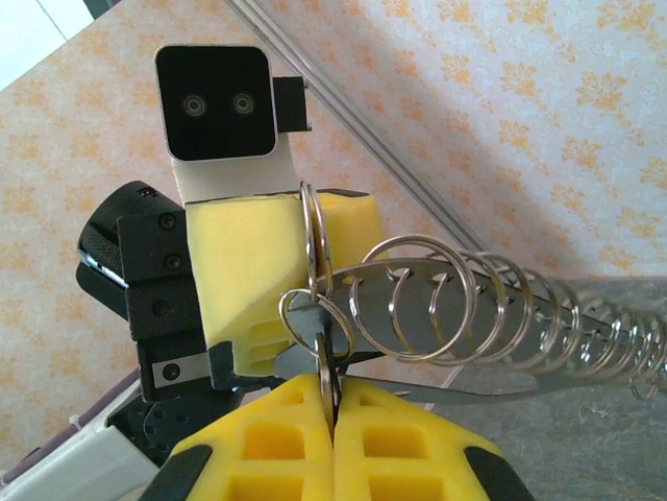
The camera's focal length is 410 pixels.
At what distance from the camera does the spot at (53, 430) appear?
67.8 cm
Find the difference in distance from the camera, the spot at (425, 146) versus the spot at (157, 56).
61.1 cm
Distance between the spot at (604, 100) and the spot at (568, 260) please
33.9 cm
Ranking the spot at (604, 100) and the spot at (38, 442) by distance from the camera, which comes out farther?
The spot at (38, 442)
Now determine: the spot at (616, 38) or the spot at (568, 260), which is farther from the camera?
The spot at (568, 260)
